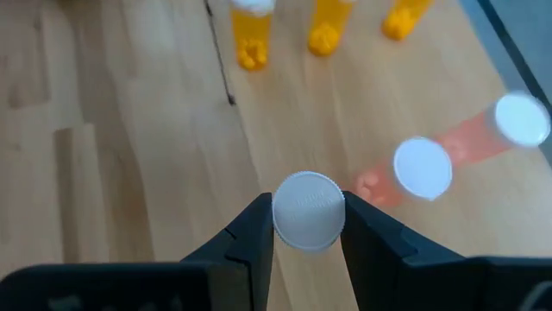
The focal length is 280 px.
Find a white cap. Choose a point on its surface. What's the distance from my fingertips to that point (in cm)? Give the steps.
Where the fingertips would meet: at (308, 204), depth ≈ 10.9 cm
White cap: at (309, 199), depth ≈ 9.6 cm
Forward = object depth − fingertip depth = 9.6 − 10.9 = -1.3 cm
Right of the fingertips ≈ -0.1 cm
Down from the fingertips ≈ -0.4 cm
Distance = √(forward² + right² + down²) = √((-1.3)² + (-0.1)² + (-0.4)²) = 1.4 cm
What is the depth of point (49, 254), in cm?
28.1
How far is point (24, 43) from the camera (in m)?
0.342
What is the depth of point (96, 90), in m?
0.333
